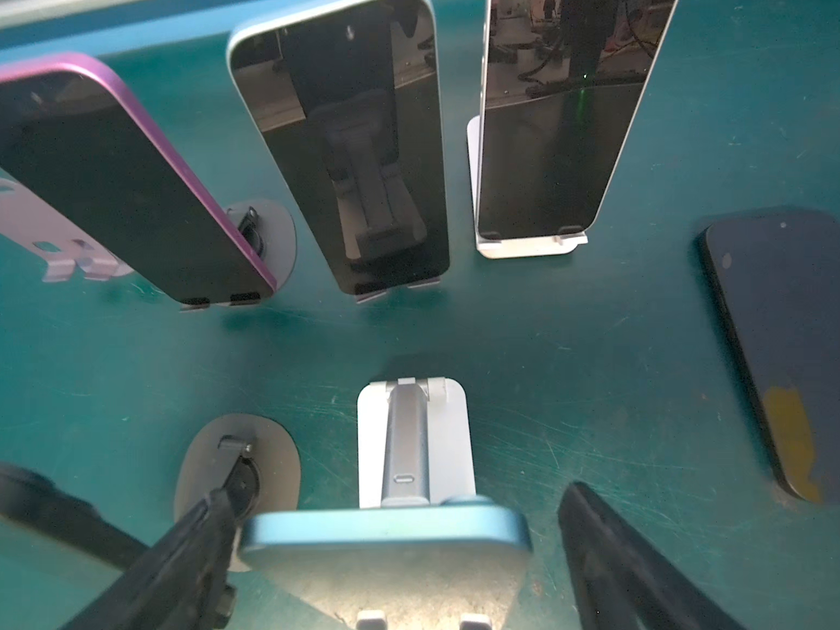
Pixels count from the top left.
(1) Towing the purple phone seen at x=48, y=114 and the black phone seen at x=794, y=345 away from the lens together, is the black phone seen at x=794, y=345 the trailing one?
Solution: No.
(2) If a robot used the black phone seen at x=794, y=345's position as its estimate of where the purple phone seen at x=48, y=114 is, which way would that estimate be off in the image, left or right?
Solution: Right.
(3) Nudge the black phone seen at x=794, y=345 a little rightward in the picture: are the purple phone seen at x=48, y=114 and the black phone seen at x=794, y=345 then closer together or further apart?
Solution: Further apart.
